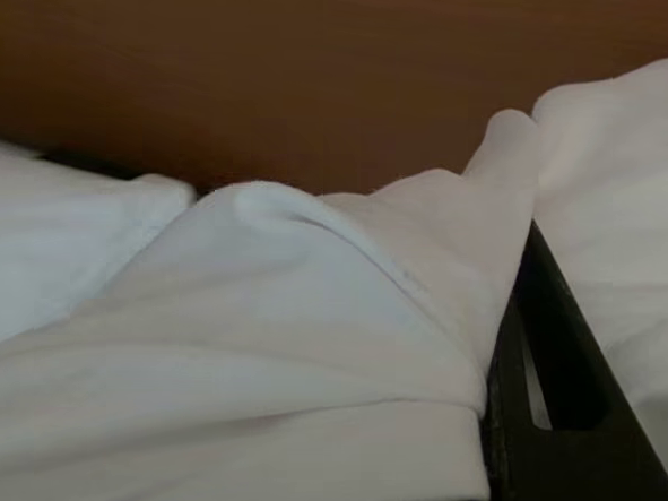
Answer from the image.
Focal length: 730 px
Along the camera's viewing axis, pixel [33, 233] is 664 mm out.
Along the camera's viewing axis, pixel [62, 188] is 719 mm out.
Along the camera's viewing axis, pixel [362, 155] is 687 mm out.
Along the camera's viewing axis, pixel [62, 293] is 630 mm out.
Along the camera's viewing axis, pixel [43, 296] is 629 mm out.
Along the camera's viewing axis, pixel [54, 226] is 670 mm out.
